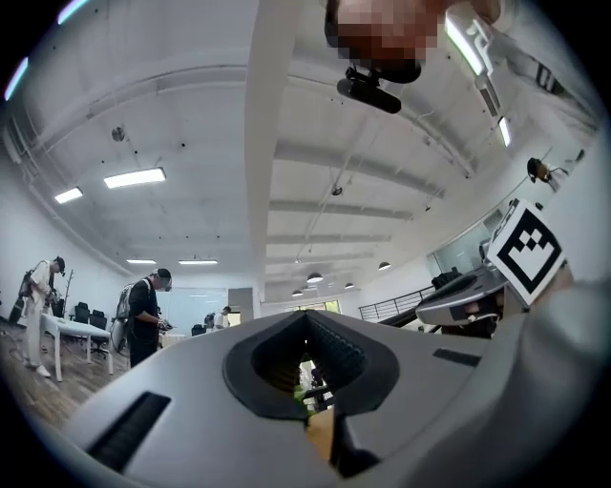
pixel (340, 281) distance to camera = 848 centimetres
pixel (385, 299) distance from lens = 677 centimetres
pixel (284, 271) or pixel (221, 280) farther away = Pixel (284, 271)
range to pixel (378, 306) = 718 centimetres
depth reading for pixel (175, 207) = 290 centimetres
